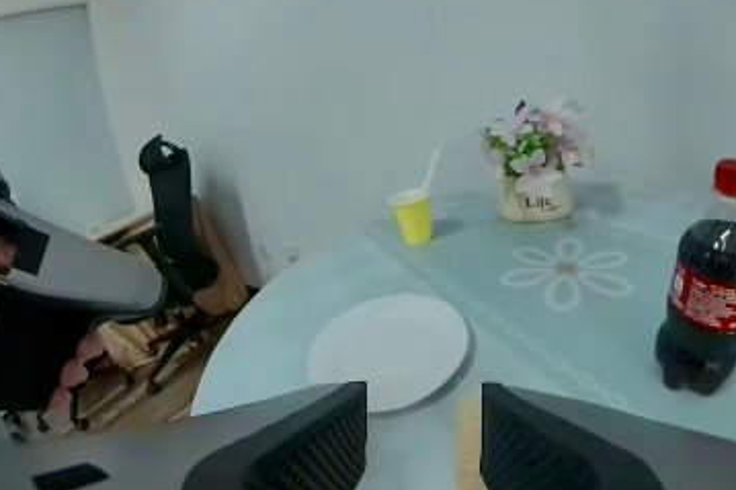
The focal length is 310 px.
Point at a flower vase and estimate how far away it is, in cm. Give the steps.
Pixel: (511, 203)
Opposite edges: (500, 201), (569, 196)
Apparent span = √((569 − 500)² + (201 − 196)²) = 69 px
True span ≈ 11.2 cm
Distance = focal length × true span / apparent span = 310 × 11.2 / 69 = 50.3 cm
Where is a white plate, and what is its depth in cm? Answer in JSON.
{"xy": [402, 343], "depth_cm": 28.4}
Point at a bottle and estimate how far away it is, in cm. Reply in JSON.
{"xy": [689, 353], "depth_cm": 15.5}
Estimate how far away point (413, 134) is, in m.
0.940
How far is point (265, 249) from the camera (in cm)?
159.9
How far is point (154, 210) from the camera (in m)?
1.364
